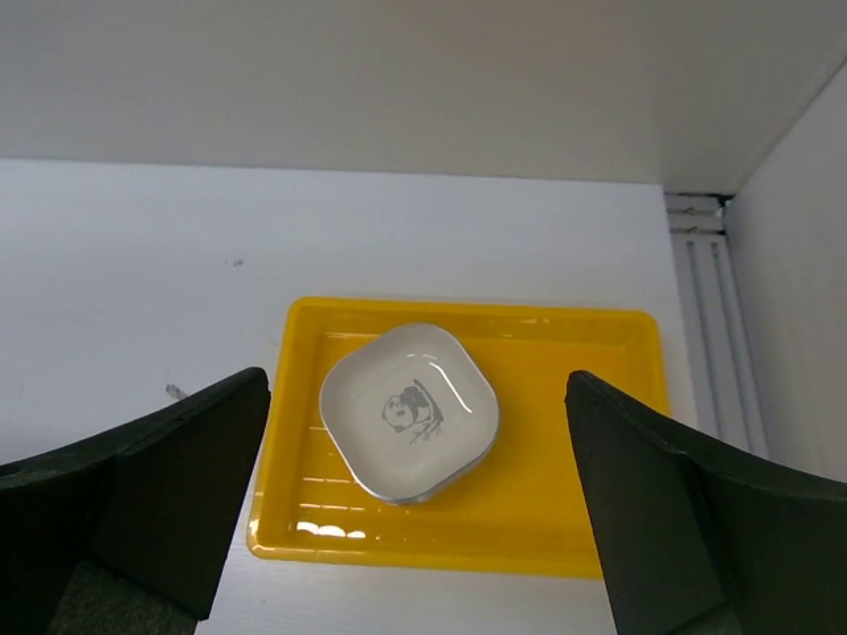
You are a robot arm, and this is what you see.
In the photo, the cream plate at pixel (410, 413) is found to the left of the gripper.
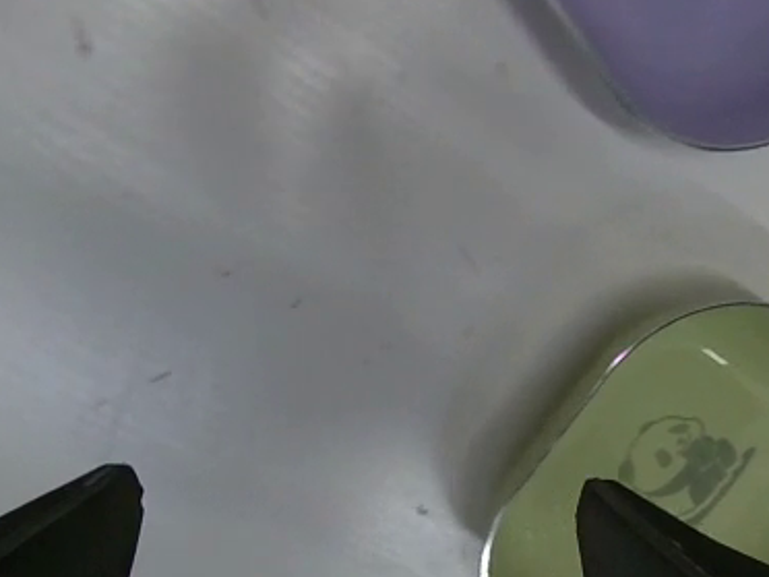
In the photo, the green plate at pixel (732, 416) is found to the right of the gripper.
